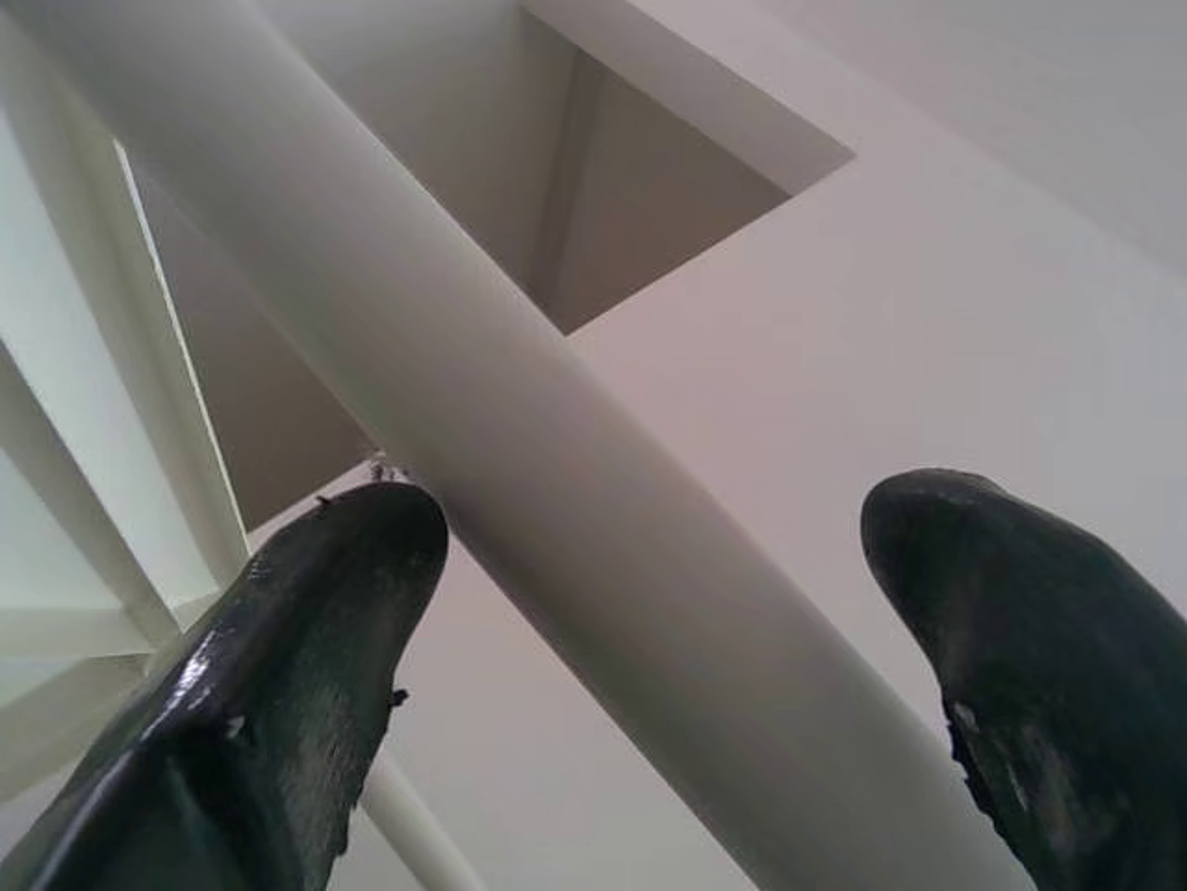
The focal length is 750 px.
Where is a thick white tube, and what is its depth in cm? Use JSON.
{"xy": [789, 747], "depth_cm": 8.2}
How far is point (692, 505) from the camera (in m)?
0.09
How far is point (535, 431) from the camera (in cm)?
9.1
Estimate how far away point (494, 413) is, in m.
0.09
